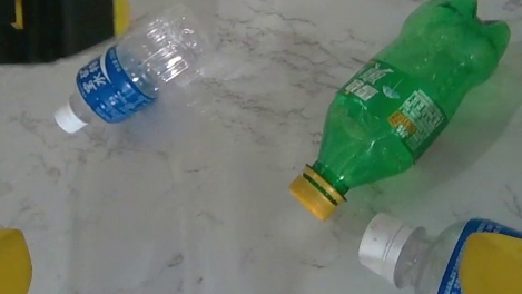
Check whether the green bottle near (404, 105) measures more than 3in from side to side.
no
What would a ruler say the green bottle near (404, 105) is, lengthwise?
5.9in
